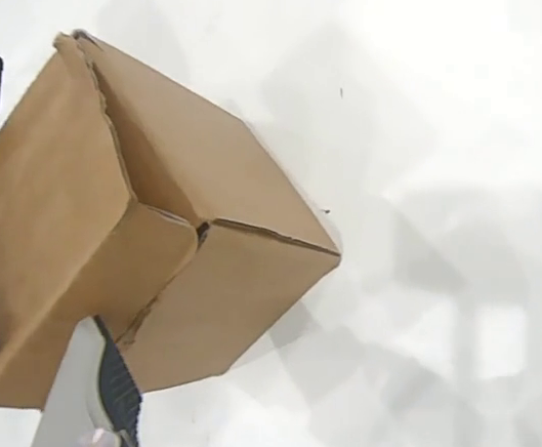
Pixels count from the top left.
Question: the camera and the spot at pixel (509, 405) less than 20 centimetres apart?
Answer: Yes

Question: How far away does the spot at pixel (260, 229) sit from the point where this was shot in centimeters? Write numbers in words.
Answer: Fifteen centimetres

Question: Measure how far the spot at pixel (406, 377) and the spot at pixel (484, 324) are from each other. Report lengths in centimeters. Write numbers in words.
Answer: Three centimetres

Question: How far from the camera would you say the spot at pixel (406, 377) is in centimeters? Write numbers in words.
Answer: Seventeen centimetres

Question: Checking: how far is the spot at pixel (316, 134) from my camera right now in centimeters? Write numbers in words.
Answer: Twenty centimetres

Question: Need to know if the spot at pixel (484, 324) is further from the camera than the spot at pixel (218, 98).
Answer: No

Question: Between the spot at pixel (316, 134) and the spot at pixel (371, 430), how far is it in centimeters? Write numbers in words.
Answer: Twelve centimetres

